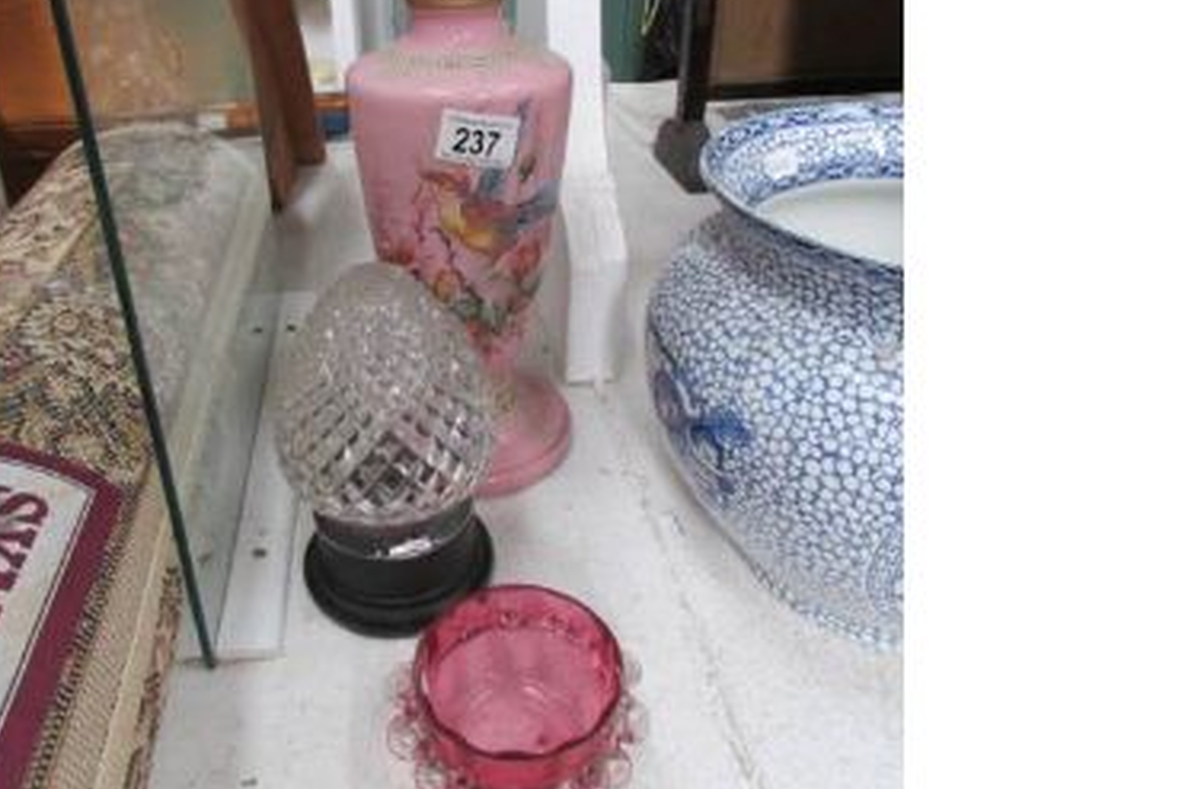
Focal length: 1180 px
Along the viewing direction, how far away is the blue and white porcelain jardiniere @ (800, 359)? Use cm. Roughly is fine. 53
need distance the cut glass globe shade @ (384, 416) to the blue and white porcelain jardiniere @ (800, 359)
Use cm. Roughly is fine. 20
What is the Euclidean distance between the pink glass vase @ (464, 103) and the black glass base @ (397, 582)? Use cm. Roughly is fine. 25
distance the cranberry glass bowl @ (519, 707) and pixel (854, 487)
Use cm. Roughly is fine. 19
